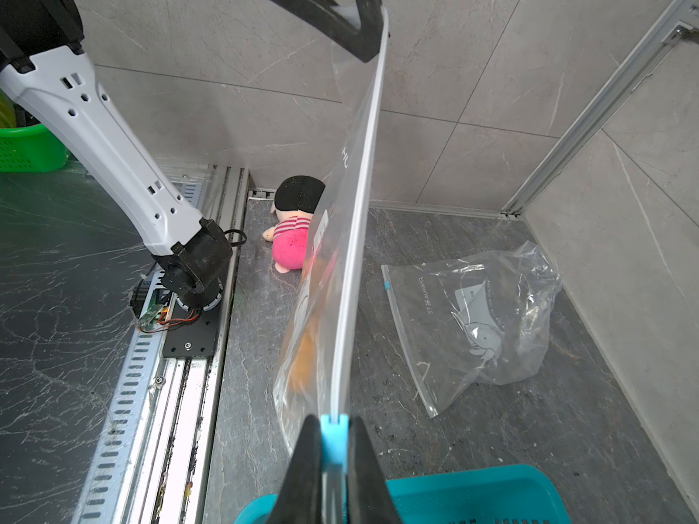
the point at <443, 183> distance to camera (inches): 30.1
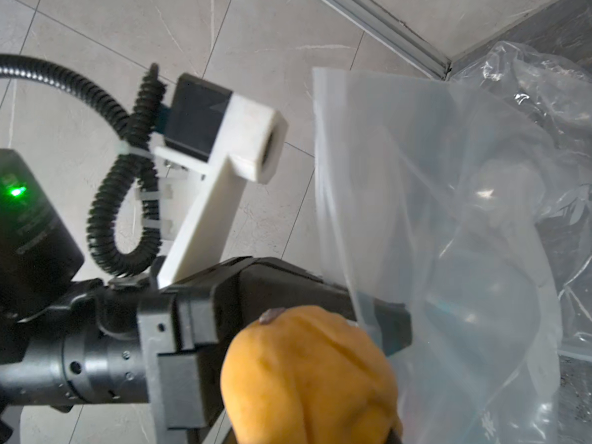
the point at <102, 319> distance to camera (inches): 5.9
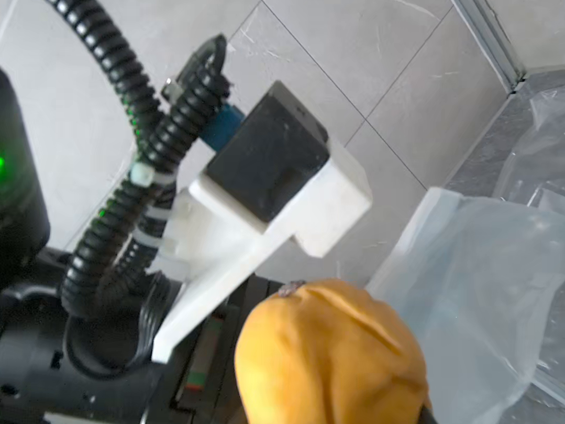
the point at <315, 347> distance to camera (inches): 3.1
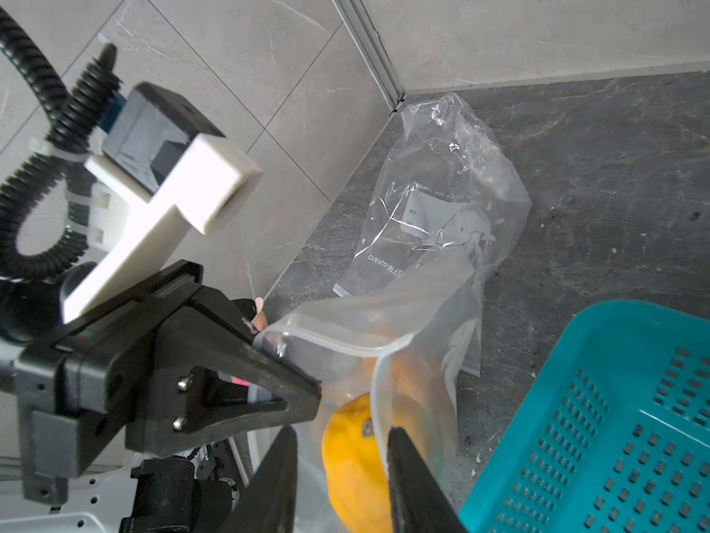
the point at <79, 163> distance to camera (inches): 4.4
